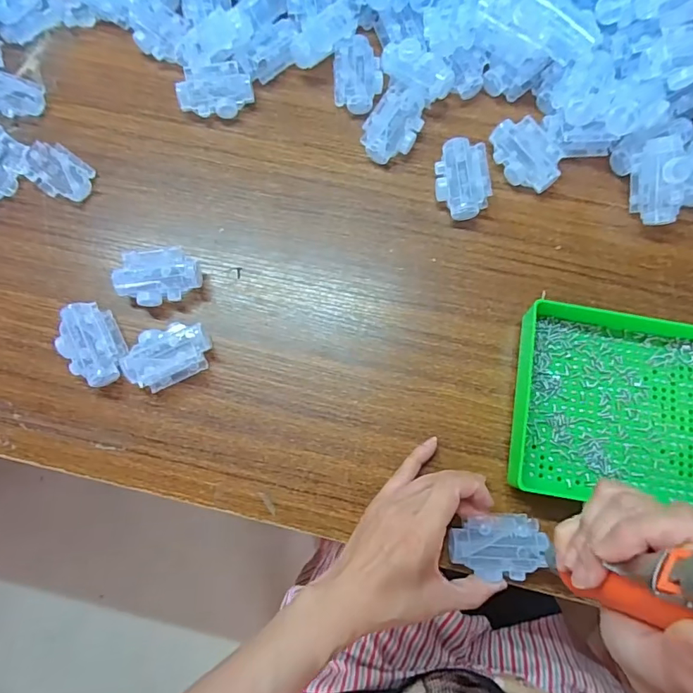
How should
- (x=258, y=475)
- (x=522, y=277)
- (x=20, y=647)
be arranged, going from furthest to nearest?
(x=20, y=647)
(x=522, y=277)
(x=258, y=475)

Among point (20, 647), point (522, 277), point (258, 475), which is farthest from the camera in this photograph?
point (20, 647)

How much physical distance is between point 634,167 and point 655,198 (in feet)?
0.113

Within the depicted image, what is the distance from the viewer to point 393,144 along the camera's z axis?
42.6cm

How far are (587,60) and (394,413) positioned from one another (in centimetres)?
34.6

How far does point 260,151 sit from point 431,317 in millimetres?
228

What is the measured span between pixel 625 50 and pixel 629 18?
0.024m

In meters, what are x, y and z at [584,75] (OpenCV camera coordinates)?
(0.200, -0.228, 0.394)

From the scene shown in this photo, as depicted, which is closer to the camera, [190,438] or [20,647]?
[190,438]

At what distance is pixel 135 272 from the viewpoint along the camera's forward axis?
15.54 inches

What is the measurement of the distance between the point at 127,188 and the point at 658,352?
48.9 centimetres

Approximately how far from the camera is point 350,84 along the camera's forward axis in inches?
17.27

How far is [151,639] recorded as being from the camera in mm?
1136

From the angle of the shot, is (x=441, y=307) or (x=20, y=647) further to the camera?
(x=20, y=647)

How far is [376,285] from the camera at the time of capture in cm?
41.5

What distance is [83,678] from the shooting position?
106.1cm

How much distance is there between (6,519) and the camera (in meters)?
0.993

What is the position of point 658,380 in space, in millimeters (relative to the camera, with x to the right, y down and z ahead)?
(252, 28, 378)

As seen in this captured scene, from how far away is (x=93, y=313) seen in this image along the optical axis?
1.254 feet

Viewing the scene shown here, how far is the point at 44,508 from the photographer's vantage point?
100.2cm

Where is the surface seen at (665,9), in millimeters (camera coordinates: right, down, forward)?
(262, -277, 386)

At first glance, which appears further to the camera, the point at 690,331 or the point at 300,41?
the point at 300,41

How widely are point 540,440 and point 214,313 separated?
29.1 cm
